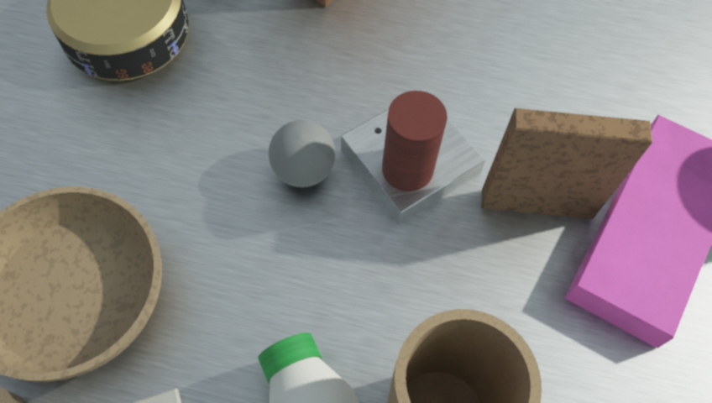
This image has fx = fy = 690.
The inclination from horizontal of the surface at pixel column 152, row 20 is 0°.
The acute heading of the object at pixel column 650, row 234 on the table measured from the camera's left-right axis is 59°.
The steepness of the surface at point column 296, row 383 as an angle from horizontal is 25°.
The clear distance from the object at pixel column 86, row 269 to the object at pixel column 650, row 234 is 224mm.
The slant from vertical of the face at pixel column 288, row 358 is 85°.
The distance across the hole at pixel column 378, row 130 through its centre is 5mm.
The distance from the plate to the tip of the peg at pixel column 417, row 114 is 57mm.
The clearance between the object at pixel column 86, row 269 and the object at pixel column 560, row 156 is 187mm.
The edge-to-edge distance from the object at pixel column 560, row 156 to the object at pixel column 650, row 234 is 5mm.
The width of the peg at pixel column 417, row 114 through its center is 31mm.
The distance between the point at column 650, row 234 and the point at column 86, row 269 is 318mm.
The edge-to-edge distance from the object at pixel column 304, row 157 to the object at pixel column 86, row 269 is 77mm.
